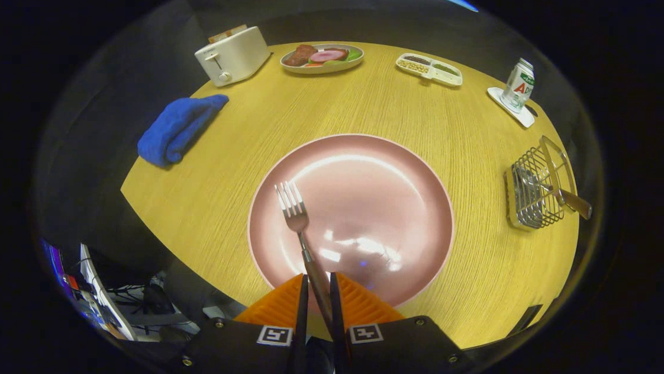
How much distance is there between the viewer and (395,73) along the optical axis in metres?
0.335

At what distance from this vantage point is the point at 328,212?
19.7 centimetres

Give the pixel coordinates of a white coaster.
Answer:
(512, 110)

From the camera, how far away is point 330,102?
0.293m

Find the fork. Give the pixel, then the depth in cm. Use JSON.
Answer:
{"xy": [299, 227], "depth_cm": 18.8}

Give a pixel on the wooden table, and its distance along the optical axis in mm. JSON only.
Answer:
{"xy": [232, 186], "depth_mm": 240}

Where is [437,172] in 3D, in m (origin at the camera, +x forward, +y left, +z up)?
(0.214, -0.130, 0.022)

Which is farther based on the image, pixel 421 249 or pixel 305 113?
pixel 305 113

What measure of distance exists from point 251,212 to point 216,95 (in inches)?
13.49

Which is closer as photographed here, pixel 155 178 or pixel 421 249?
pixel 421 249

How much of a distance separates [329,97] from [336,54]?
0.618 feet

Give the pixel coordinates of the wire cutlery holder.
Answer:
[534, 195]

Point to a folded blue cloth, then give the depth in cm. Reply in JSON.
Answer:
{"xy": [179, 130], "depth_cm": 25.8}

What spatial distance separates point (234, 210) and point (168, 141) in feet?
0.721

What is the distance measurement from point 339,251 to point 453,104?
34.7 cm

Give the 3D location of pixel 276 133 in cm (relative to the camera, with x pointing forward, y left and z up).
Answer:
(27.3, 8.1, 9.4)

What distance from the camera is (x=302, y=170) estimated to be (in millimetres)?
216

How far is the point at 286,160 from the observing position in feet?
0.670

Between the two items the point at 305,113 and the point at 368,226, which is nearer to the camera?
the point at 368,226

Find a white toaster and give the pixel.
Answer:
(232,56)

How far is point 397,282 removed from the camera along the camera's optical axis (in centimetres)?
15.4

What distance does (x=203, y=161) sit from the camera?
274 mm

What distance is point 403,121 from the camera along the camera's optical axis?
0.258m
